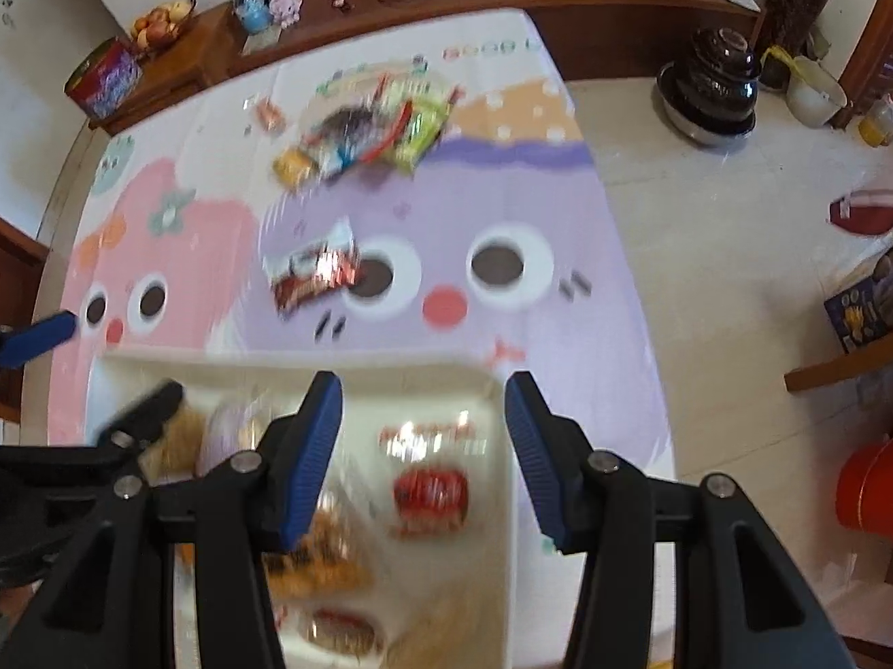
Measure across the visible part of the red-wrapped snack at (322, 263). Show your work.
Actual size ≈ 7.9 cm
Edge pixels: (271, 287), (357, 247)
Size in pixels = sqrt((357 - 271)^2 + (287 - 247)^2) = 95 px
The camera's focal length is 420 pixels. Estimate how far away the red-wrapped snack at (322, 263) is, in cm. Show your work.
Depth = focal length * actual size / size in pixels = 420 * 7.9 / 95 = 34.9 cm
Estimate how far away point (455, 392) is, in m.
0.266
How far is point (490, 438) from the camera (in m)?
0.258
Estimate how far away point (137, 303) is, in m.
0.369
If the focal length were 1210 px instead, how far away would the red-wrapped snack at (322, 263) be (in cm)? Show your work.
Depth = focal length * actual size / size in pixels = 1210 * 7.9 / 95 = 100.6 cm
